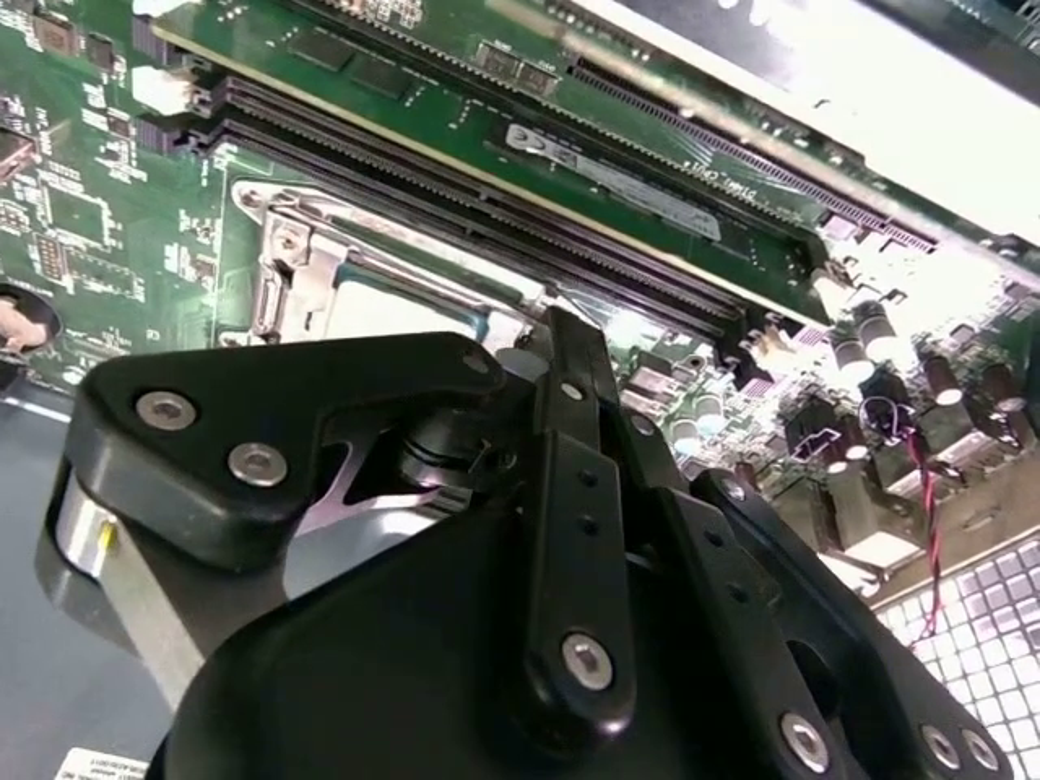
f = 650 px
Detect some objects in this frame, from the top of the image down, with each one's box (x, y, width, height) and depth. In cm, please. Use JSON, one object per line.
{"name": "green motherboard", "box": [0, 0, 1040, 492], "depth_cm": 16.1}
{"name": "black RAM slot", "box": [214, 76, 530, 247], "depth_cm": 16.3}
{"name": "black RAM slot", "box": [179, 109, 564, 231], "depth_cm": 15.1}
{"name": "cylindrical capacitor", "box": [858, 306, 41, 56], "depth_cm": 16.1}
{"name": "cylindrical capacitor", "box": [832, 336, 42, 51], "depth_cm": 16.7}
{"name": "cylindrical capacitor", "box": [923, 356, 41, 50], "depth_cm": 16.7}
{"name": "cylindrical capacitor", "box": [982, 364, 45, 50], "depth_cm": 16.8}
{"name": "cylindrical capacitor", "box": [692, 395, 34, 44], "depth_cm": 18.8}
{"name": "cylindrical capacitor", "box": [837, 414, 32, 48], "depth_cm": 18.4}
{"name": "cylindrical capacitor", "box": [670, 419, 32, 38], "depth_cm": 19.7}
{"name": "red and black wire", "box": [905, 431, 37, 217], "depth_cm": 16.8}
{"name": "cylindrical capacitor", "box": [821, 440, 27, 34], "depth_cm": 19.0}
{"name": "cylindrical capacitor", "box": [733, 462, 27, 30], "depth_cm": 21.1}

